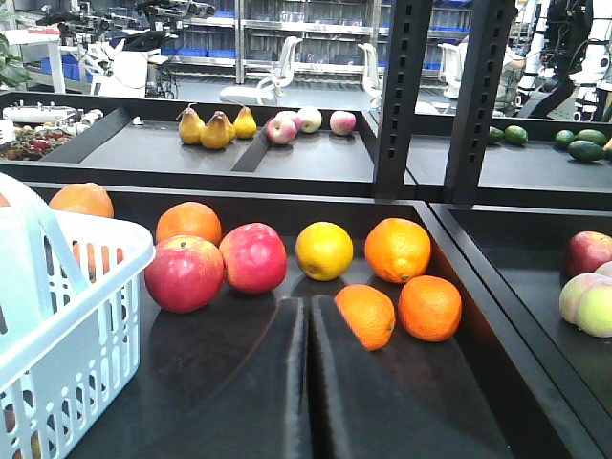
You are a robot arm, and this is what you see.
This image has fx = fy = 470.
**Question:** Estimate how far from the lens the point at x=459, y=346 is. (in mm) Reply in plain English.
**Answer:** The point at x=459, y=346 is at a depth of 559mm.

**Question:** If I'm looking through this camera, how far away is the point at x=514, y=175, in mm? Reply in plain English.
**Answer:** Along the camera's viewing axis, the point at x=514, y=175 is 1152mm out.

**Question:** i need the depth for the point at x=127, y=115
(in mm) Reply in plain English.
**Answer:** Seen from the camera, the point at x=127, y=115 lies at a depth of 1427mm.

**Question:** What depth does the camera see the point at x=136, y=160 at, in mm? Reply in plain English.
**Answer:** The point at x=136, y=160 has a depth from the camera of 1108mm.

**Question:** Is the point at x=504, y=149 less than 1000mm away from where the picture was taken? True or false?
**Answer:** false

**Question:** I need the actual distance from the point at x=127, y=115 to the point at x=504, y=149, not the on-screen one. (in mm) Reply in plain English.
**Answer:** Measured in 3D, the distance from the point at x=127, y=115 to the point at x=504, y=149 is 1123mm.

